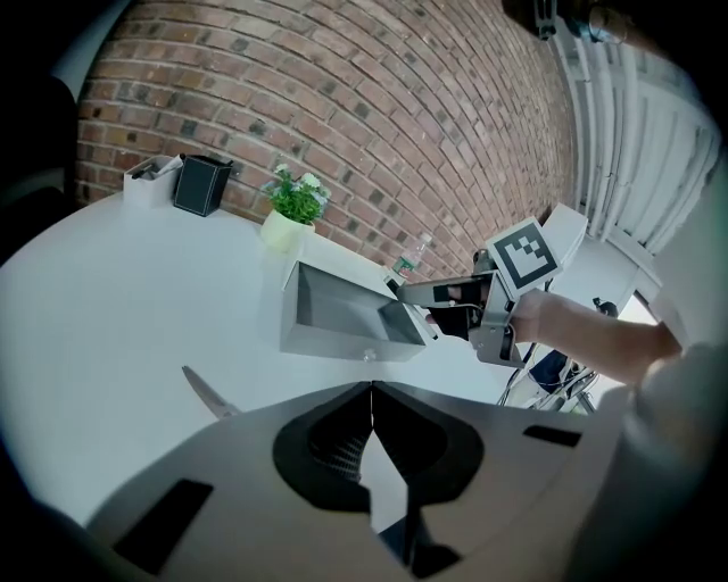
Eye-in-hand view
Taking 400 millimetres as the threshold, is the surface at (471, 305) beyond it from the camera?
nope
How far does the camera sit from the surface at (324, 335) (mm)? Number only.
188
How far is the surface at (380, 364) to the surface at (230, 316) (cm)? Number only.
23.3
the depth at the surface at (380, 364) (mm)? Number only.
276
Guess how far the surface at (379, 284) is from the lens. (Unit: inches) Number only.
14.0
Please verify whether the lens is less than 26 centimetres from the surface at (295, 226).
nope
